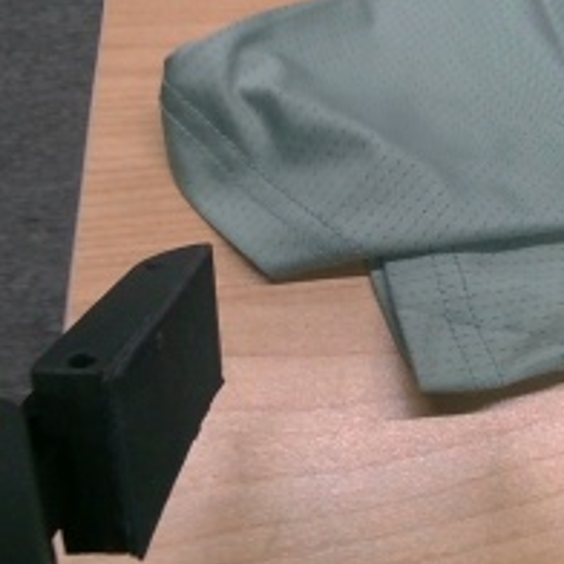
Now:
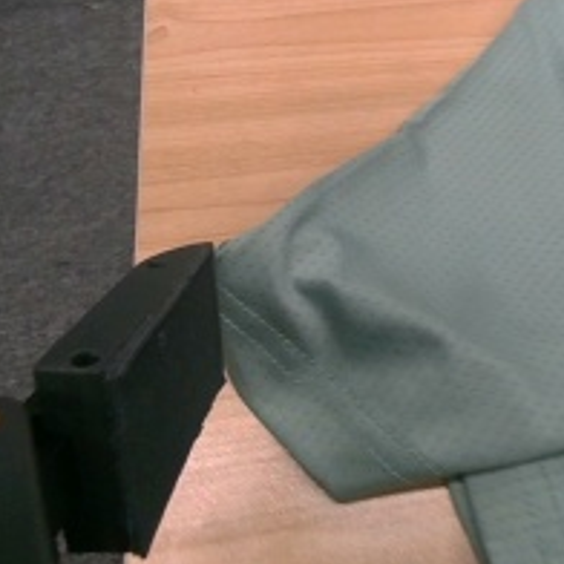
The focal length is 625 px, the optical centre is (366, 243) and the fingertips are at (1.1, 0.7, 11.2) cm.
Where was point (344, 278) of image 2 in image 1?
[285, 87]
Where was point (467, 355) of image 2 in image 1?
[391, 154]
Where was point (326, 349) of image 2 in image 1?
[265, 153]
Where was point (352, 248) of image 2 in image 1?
[295, 70]
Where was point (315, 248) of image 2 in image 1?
[260, 65]
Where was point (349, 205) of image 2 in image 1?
[296, 40]
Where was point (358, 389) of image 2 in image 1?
[292, 187]
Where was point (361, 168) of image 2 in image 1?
[309, 10]
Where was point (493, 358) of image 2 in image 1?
[415, 159]
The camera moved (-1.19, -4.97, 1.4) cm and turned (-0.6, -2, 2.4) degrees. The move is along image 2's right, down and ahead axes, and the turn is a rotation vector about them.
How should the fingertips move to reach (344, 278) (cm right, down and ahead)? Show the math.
Same point in image 1: (285, 87)
Lens distortion: small
Without the rotation = (285, 87) rotated by (0.6, 2, -2.4) degrees = (300, 84)
Disparity in y = 84 − 278 = -194 px
Pixels from centre = 84 − 243 = -159 px
Depth = (focal length × move down − pixels from centre × move ahead) / disparity = (625 × (-4.97) − (-159) × 1.4) / (-194) = (-3106.25 − (-222.6)) / (-194) = -2883.65 / (-194) = 14.9 cm
Right of the camera = (x − centre x) × depth / focal length = (344 − 366) × 14.9 / 625 = -0.5 cm
Down from the camera = (y − centre y) × depth / focal length = (278 − 243) × 14.9 / 625 = 0.8 cm
From the fingertips = (right, down, depth) − fingertips = (-0.5, 0.8, 14.9) − (1.1, 0.7, 11.2) = (-1.6, 0.1, 3.7) cm
Between the fingers? no
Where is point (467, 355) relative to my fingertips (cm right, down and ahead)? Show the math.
Same point in image 1: (391, 154)
Lens distortion: small
Without the rotation = (391, 154) rotated by (0.6, 2, -2.4) degrees = (409, 146)
Disparity in y = 146 − 355 = -209 px
Pixels from centre = 146 − 243 = -97 px
Depth = (focal length × move down − pixels from centre × move ahead) / disparity = (625 × (-4.97) − (-97) × 1.4) / (-209) = (-3106.25 − (-135.8)) / (-209) = -2970.45 / (-209) = 14.2 cm
Right of the camera = (x − centre x) × depth / focal length = (467 − 366) × 14.2 / 625 = 2.3 cm
Down from the camera = (y − centre y) × depth / focal length = (355 − 243) × 14.2 / 625 = 2.5 cm
From the fingertips = (right, down, depth) − fingertips = (2.3, 2.5, 14.2) − (1.1, 0.7, 11.2) = (1.2, 1.8, 3.0) cm
Between the fingers? no
